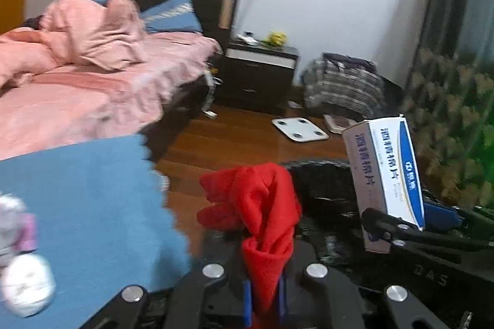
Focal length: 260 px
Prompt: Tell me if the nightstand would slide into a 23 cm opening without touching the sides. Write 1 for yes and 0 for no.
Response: 0

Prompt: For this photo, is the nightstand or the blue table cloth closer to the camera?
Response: the blue table cloth

